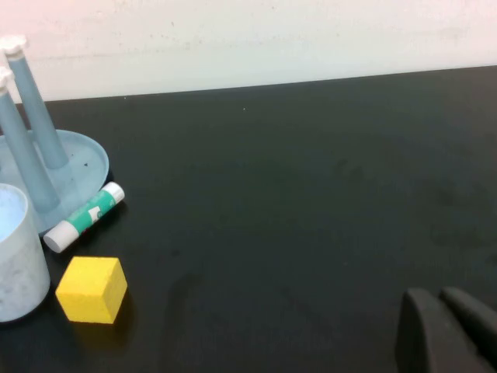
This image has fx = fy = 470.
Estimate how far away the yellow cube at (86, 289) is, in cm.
29.3
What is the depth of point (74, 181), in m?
0.398
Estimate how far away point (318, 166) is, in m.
0.406
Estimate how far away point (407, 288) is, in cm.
30.9
